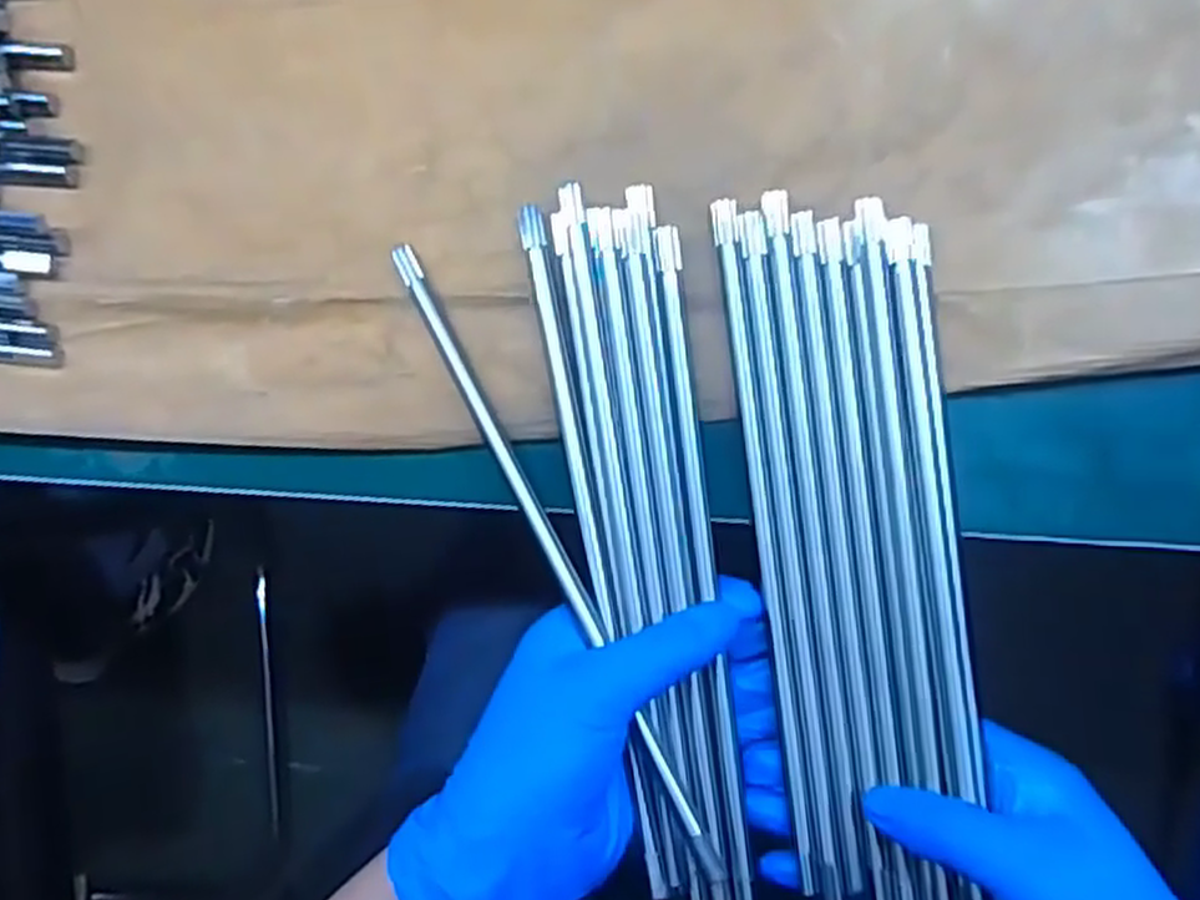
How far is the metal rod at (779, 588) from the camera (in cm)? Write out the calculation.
Edge pixels: (736, 204), (819, 886)
True size ≈ 23.4 cm
Size in pixels = √((819 − 736)² + (886 − 204)²) = 687 px
Focal length ≈ 950 px
Distance from the camera = focal length × true size ÷ size in pixels = 950 × 23.4 ÷ 687 = 32.4 cm
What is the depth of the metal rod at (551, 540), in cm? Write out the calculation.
Edge pixels: (398, 247), (723, 885)
True size ≈ 24.0 cm
Size in pixels = √((723 − 398)² + (885 − 247)²) = 716 px
Distance from the camera = focal length × true size ÷ size in pixels = 950 × 24.0 ÷ 716 = 31.8 cm
